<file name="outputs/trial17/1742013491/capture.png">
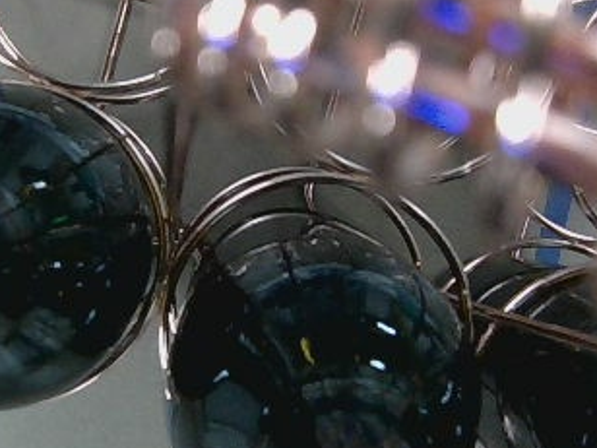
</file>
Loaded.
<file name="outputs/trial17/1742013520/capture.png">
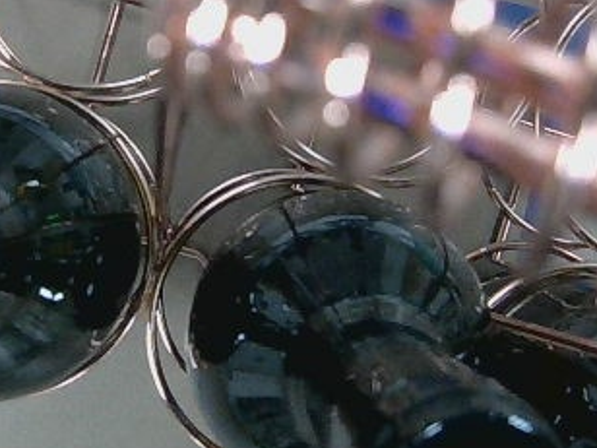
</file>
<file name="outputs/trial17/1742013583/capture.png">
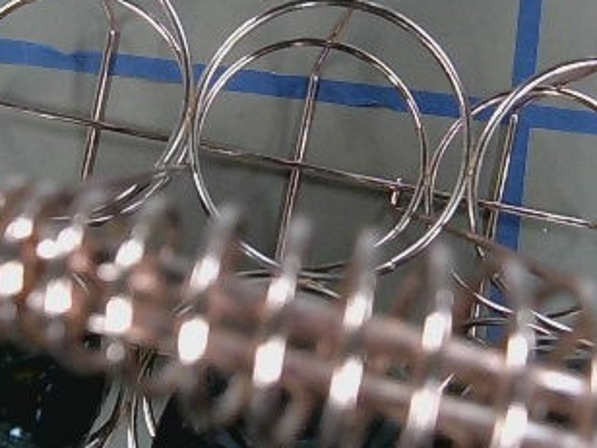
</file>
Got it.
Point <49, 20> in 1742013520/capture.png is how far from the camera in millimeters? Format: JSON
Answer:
{"value_mm": 344}
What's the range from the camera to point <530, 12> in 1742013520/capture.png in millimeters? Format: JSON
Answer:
{"value_mm": 363}
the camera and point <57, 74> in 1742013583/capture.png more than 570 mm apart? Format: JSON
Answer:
{"value": false}
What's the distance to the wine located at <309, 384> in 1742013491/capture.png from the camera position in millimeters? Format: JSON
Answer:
{"value_mm": 174}
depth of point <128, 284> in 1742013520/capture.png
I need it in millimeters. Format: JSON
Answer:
{"value_mm": 204}
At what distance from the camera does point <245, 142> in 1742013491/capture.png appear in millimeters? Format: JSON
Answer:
{"value_mm": 348}
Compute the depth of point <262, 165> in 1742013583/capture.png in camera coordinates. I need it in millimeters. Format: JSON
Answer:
{"value_mm": 382}
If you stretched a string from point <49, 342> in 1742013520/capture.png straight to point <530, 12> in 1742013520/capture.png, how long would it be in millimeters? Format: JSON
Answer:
{"value_mm": 254}
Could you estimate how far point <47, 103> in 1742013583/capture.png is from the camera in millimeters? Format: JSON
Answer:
{"value_mm": 374}
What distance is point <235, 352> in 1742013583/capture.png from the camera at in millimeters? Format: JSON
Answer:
{"value_mm": 139}
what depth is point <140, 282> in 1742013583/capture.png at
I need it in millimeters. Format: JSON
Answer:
{"value_mm": 146}
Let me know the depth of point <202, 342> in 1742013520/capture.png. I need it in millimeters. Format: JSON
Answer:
{"value_mm": 218}
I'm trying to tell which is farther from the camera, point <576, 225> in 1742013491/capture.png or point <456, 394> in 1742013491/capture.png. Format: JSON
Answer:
{"value": "point <576, 225> in 1742013491/capture.png"}
